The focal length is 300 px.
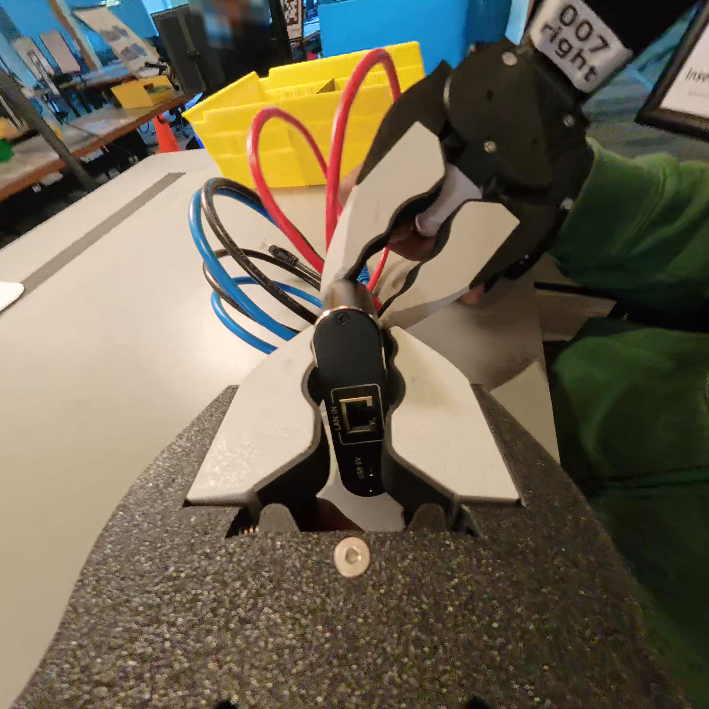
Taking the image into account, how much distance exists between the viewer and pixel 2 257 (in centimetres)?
45.7

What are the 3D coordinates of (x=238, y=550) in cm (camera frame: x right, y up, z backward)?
(-2.0, -3.3, -5.0)

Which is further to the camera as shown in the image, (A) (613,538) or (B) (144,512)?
(A) (613,538)

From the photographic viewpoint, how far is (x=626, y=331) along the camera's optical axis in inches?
10.83

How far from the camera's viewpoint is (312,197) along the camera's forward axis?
1.358 ft

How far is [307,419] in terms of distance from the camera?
0.081 metres

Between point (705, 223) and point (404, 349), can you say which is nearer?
point (404, 349)

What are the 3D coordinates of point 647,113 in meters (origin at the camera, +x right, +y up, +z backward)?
(0.464, 0.380, -0.470)

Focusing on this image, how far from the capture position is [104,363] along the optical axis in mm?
269

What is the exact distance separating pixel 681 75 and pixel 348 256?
660 millimetres

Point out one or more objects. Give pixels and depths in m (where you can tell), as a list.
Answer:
- green fleece sleeve [634,237]: 0.204 m
- thin black cable [249,253]
- black-framed white sign [683,77]: 0.426 m
- blue ethernet cord [223,313]
- yellow plastic bin [307,115]
- pale grey tabletop [96,345]: 0.287 m

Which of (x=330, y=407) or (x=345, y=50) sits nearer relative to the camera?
(x=330, y=407)

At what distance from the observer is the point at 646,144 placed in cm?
192.9

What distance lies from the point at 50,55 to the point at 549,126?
595.6cm

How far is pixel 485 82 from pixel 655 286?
7.94 inches

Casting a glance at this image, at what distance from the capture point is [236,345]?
0.257m

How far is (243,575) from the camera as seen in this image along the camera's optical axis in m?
0.047

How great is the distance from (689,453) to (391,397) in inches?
8.47
